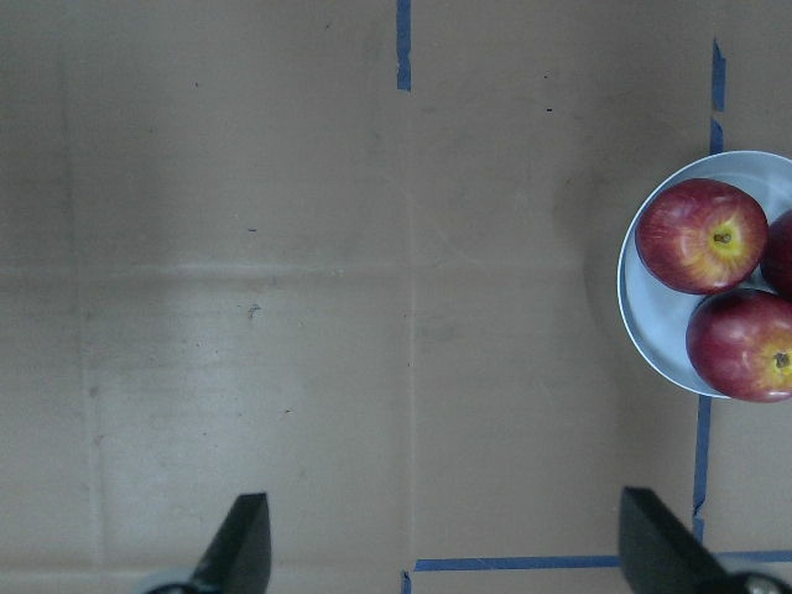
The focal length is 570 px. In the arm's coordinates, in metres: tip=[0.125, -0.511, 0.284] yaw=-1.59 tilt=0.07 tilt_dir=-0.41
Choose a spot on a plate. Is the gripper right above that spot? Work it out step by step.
Plate: pixel (656, 312)
Spot straight below the gripper: (407, 361)
Gap right in the picture ≈ 0.188 m
Gap up in the picture ≈ 0.034 m
Picture right, in the arm's axes = (cos(yaw), sin(yaw)) = (cos(-1.59), sin(-1.59)) = (-0.019, -1.000)
Picture up, in the arm's axes = (-sin(yaw), cos(yaw)) = (1.000, -0.019)
Move = gap right × picture right + gap up × picture up = 0.188 × (-0.019, -1.000) + 0.034 × (1.000, -0.019) = (0.030, -0.189) m
Target = tip + move = (0.125, -0.511) + (0.030, -0.189) = (0.155, -0.700) m
Length of the move = √(0.030² + (-0.189)²) = 0.191 m
Lined up (within 0.02 m)? 0.191 ≥ 0.02, so no
